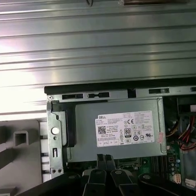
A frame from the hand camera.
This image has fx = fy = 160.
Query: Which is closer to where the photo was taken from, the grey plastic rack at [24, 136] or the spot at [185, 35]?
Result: The grey plastic rack at [24, 136]
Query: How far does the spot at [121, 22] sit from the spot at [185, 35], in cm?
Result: 16.0 centimeters
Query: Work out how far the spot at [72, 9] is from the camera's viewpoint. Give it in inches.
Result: 15.3 inches
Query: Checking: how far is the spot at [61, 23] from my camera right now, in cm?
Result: 38.4 centimeters
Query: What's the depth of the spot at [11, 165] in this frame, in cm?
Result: 35.3 centimeters
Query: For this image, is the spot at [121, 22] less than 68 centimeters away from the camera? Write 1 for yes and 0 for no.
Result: 1
